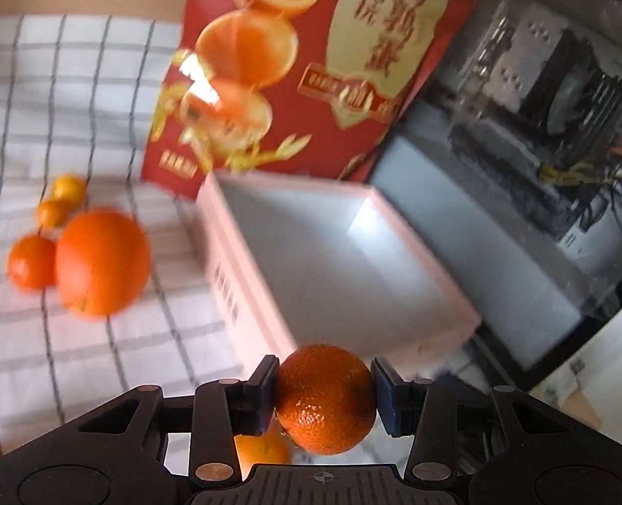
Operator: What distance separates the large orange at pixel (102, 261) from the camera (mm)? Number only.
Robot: 201
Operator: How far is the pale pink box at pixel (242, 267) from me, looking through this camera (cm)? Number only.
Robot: 24.6
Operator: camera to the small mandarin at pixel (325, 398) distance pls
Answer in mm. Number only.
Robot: 117
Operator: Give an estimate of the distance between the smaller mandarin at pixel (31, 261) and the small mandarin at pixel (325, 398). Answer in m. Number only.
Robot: 0.221
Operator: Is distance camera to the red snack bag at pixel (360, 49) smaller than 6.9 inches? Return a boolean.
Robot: false
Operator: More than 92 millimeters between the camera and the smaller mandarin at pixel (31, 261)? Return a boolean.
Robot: true
